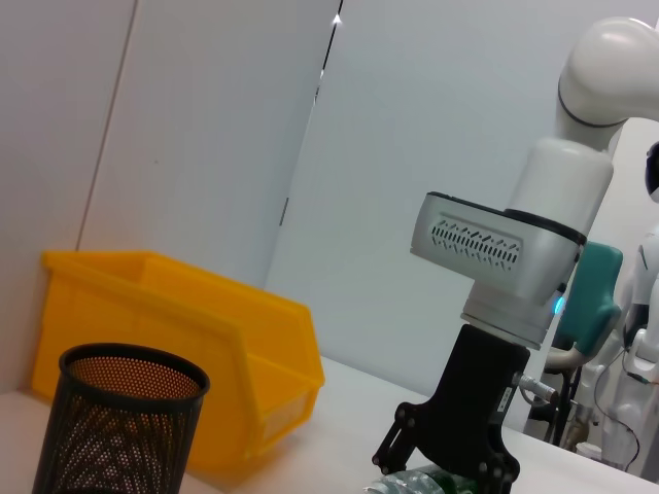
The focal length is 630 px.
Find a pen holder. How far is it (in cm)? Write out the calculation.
Location: (118, 433)
Opposite edges: (50, 412), (191, 441)
Size in the image = √((191 - 50)² + (441 - 412)²) = 144 px
Real size ≈ 7.6 cm
Distance = focal length × real size / size in the image = 630 × 7.6 / 144 = 33.2 cm
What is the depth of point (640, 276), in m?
1.872
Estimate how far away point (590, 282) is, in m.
1.703
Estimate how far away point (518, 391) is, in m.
0.825
